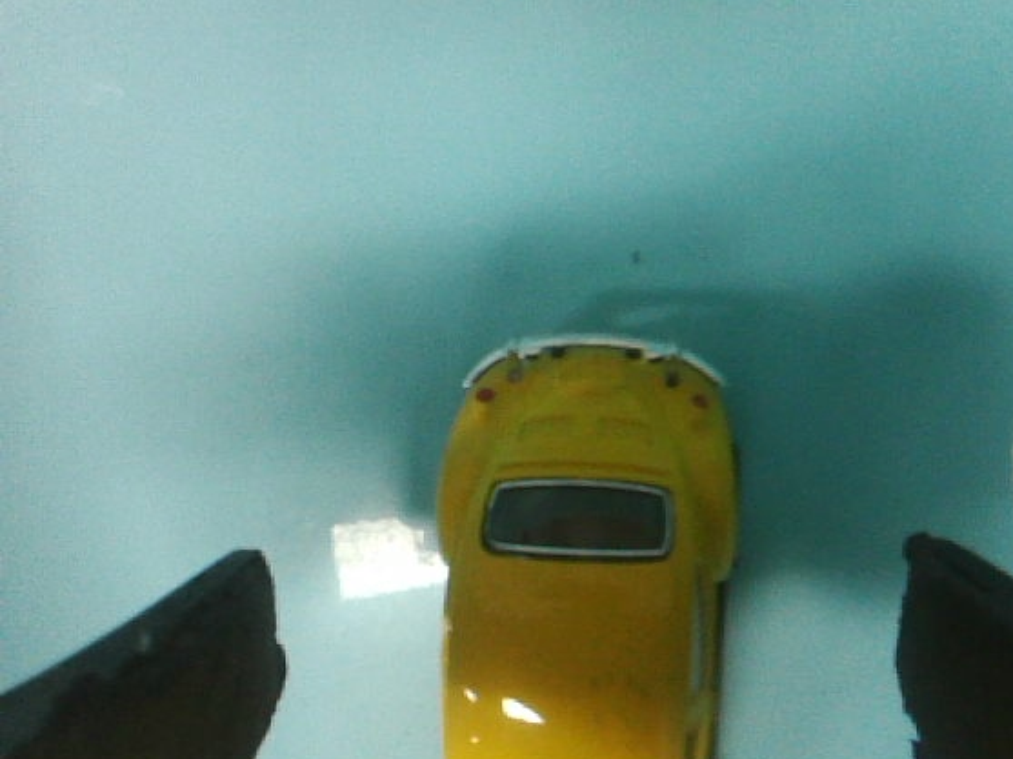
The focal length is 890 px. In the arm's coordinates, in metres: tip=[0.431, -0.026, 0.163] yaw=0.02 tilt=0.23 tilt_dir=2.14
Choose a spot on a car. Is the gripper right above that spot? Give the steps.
Car: pixel (588, 499)
Where the gripper would land: (580, 653)
Error right in the picture ≈ 0.000 m
Error up in the picture ≈ 0.020 m
Picture right, in the arm's axes = (cos(yaw), sin(yaw)) = (cos(0.02), sin(0.02)) = (1.000, 0.020)
Picture up, in the arm's axes = (-sin(yaw), cos(yaw)) = (-0.020, 1.000)
Move = error right × picture right + error up × picture up = 0.000 × (1.000, 0.020) + 0.020 × (-0.020, 1.000) = (0.000, 0.020) m
Goal = tip + move = (0.431, -0.026) + (0.000, 0.020) = (0.431, -0.006) m
Length of the move = √(0.000² + 0.020²) = 0.02000 m
Lined up (within 0.02 m)? 0.02000 ≥ 0.02, so no
